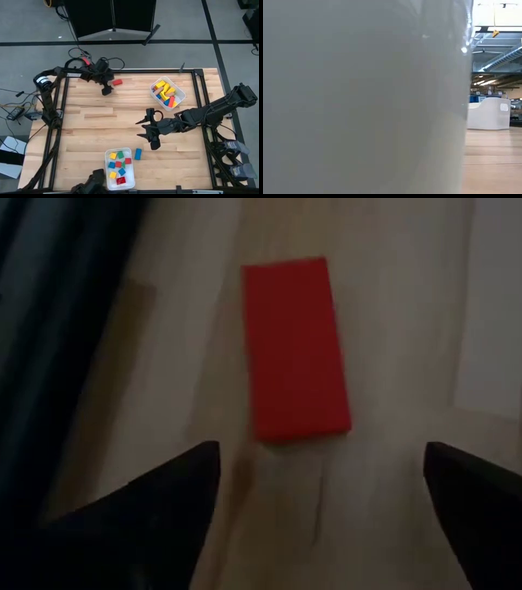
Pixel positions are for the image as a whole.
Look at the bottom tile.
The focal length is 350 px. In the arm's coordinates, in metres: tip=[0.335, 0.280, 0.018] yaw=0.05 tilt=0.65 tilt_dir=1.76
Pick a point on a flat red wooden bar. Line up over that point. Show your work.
Flat red wooden bar: at (295, 347)
Where the gripper would land: (328, 464)
Offset right in the image ≈ -0.010 m
Offset up in the image ≈ 0.038 m
Image right, in the arm's axes = (cos(yaw), sin(yaw)) = (cos(0.05), sin(0.05)) = (0.999, 0.050)
Image up, in the arm's axes = (-sin(yaw), cos(yaw)) = (-0.050, 0.999)
Move = offset right · image right + offset up · image up = -0.010 · (0.999, 0.050) + 0.038 · (-0.050, 0.999) = (-0.012, 0.037) m
Target = tip + move = (0.335, 0.280) + (-0.012, 0.037) = (0.323, 0.317) m
Distance to move = √((-0.012)² + 0.037²) = 0.039 m
Lined up before the move (within 0.02 m)? 0.039 ≥ 0.02, so no
